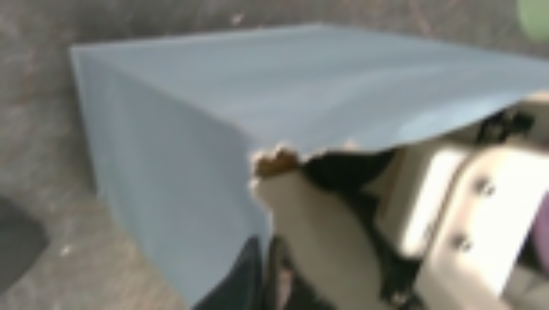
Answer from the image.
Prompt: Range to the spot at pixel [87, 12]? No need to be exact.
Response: 33 centimetres.

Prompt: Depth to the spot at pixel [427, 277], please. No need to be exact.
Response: 15 centimetres.

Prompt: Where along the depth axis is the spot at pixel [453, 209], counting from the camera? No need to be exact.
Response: 15 centimetres.

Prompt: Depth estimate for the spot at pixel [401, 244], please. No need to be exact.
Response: 15 centimetres.

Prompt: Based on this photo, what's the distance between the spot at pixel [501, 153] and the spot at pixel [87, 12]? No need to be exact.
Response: 29 centimetres.

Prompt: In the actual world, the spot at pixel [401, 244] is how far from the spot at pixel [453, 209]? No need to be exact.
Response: 2 centimetres.

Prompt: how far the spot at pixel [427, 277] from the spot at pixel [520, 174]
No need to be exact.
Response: 4 centimetres.

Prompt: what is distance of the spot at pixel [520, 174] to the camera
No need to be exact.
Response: 15 centimetres.

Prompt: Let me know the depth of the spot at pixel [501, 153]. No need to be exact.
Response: 15 centimetres.

